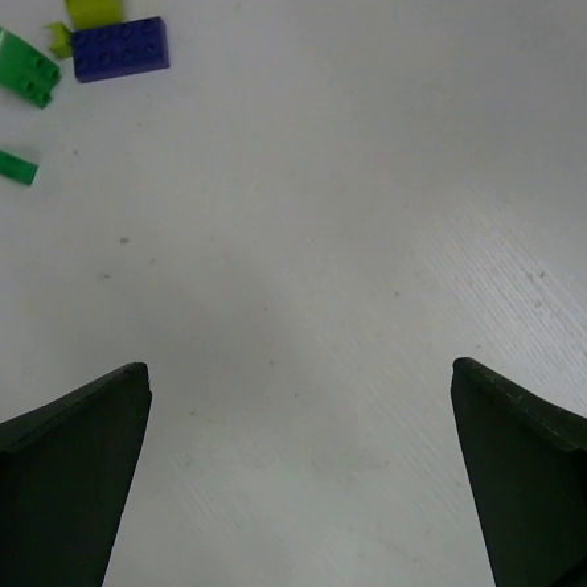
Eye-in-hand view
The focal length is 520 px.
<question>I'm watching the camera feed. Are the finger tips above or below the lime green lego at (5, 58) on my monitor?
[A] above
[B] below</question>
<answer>[B] below</answer>
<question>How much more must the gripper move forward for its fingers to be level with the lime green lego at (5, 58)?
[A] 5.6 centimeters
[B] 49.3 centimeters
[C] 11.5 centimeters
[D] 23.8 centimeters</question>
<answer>[D] 23.8 centimeters</answer>
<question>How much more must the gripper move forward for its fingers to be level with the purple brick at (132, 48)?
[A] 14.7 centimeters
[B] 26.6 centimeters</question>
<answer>[B] 26.6 centimeters</answer>
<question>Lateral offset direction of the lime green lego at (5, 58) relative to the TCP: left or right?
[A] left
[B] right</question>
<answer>[A] left</answer>
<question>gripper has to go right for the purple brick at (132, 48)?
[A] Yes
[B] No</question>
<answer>[B] No</answer>
